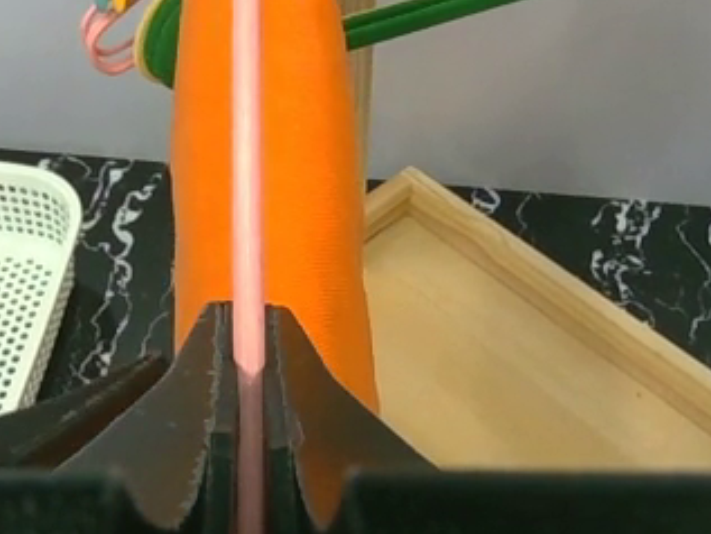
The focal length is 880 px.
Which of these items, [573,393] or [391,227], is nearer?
[573,393]

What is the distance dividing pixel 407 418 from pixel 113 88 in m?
0.419

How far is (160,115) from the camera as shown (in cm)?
85.5

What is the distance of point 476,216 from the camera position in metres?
0.799

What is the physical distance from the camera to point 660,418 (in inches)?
28.64

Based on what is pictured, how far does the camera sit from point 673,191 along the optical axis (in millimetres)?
879

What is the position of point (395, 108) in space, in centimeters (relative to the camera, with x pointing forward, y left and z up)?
(82.4, -3.6, 14.8)

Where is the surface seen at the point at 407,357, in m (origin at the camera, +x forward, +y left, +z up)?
(0.755, -0.041, -0.076)

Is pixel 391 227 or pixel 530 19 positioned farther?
pixel 391 227

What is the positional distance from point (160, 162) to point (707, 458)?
570mm

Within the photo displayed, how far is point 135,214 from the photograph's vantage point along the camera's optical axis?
855mm

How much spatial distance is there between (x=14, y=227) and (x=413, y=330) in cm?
38.5

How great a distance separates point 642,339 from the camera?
0.723 m

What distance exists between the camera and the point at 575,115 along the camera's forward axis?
814mm

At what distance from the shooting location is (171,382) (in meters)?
0.103

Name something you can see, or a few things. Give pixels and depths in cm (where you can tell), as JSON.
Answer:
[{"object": "trousers", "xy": [288, 90]}, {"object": "wooden tray", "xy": [543, 360], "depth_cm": 75.9}, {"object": "pink hanger wire", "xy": [243, 1]}]

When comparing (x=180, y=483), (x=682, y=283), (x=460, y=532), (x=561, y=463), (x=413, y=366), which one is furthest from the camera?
(x=682, y=283)

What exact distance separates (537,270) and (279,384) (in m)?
0.684
